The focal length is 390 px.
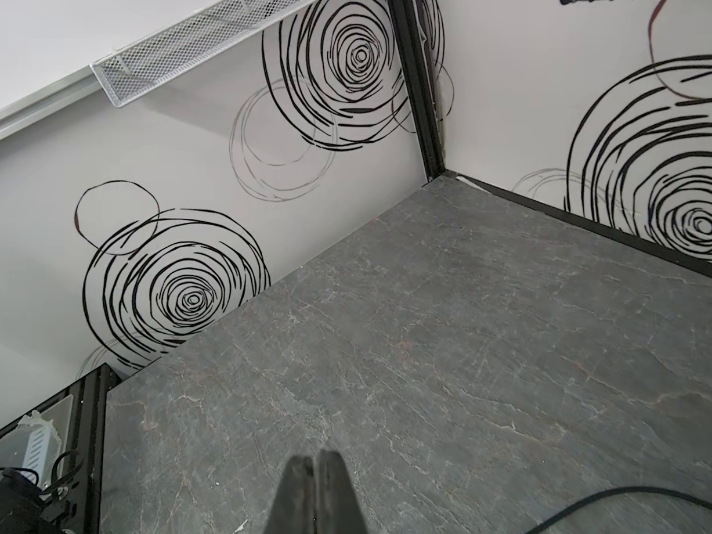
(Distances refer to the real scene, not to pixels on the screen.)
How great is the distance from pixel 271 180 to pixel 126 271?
0.287m

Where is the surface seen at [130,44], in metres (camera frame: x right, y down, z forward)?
(-0.290, -0.268, 0.458)

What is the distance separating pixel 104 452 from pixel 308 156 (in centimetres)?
53.9

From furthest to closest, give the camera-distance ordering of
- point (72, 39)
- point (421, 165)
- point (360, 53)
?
1. point (421, 165)
2. point (360, 53)
3. point (72, 39)

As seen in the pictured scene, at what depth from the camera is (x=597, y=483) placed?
1.145 ft

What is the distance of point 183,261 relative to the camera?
659 millimetres

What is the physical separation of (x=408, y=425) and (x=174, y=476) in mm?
286

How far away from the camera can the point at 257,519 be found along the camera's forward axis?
39.8 cm

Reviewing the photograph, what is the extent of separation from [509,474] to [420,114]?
59.7 cm

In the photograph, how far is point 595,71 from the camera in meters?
0.500

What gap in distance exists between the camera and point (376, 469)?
403mm

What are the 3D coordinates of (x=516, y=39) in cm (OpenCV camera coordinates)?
(22.0, -30.0, 56.1)

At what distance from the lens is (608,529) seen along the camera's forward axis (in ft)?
1.071

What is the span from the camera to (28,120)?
1.491 ft

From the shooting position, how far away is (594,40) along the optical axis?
1.576 feet

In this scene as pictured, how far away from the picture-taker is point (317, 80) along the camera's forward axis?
0.653 metres

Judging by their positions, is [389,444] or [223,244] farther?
[223,244]

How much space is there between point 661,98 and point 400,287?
1.169ft

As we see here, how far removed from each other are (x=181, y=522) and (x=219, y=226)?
0.416 meters

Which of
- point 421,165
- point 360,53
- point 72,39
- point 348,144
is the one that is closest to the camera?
point 72,39

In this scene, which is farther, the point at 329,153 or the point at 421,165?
the point at 421,165

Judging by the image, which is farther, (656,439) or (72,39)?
(72,39)

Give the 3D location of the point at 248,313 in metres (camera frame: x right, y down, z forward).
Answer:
(-0.187, 0.072, 0.647)
